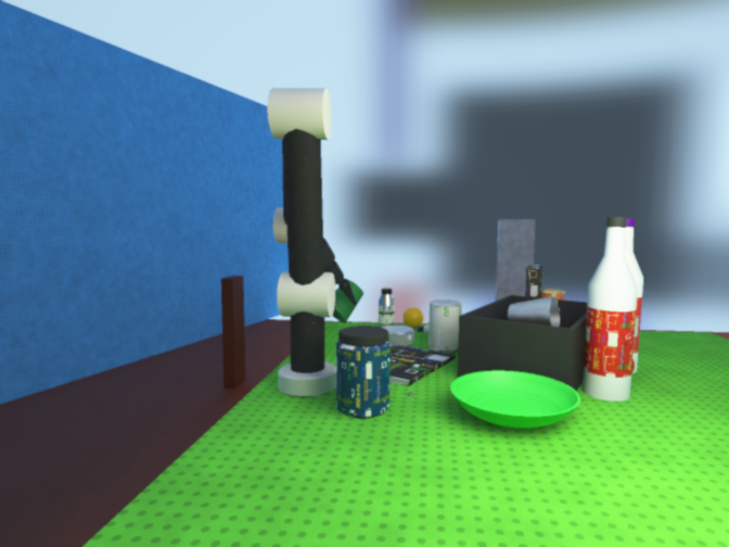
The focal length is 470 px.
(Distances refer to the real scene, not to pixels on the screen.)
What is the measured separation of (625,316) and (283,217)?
660mm

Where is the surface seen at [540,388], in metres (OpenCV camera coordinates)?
(0.286, 0.186, 0.742)

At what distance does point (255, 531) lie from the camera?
44.7 centimetres

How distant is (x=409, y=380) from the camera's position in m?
0.83

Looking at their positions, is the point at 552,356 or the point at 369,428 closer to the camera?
the point at 369,428

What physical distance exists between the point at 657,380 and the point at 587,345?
20.0cm

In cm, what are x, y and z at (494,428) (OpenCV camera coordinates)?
(18.3, 21.9, 65.1)

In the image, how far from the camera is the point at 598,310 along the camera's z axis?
74.3 centimetres

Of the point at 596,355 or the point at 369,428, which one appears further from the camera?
the point at 596,355

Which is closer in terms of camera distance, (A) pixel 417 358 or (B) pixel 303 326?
(B) pixel 303 326

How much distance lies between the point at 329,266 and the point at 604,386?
0.61 metres

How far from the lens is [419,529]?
0.44 m

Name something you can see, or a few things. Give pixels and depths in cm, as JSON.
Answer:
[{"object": "jar", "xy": [362, 371], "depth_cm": 67.8}, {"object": "bowl", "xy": [514, 398], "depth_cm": 74.3}, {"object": "can", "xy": [444, 325], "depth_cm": 101.8}, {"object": "bottle", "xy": [611, 320], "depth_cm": 73.0}]

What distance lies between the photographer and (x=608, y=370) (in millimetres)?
740

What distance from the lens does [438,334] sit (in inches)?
40.35

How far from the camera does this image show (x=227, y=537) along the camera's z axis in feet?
1.44

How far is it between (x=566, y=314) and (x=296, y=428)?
65.2cm

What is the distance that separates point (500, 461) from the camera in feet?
1.83
